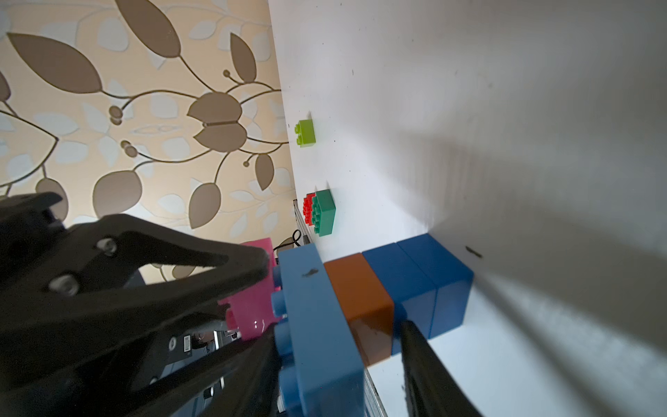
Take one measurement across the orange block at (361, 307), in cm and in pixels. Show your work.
Physical span ≈ 1.7 cm
Edge pixels: (344, 315), (389, 296)
Apparent span = √((389 − 344)² + (315 − 296)²) = 49 px
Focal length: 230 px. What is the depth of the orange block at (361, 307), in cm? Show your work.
Depth = focal length × physical span / apparent span = 230 × 1.7 / 49 = 8.0 cm
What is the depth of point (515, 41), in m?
0.06
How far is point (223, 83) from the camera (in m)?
0.69
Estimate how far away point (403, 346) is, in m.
0.09
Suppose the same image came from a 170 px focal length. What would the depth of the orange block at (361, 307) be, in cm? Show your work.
Depth = focal length × physical span / apparent span = 170 × 1.7 / 49 = 5.9 cm
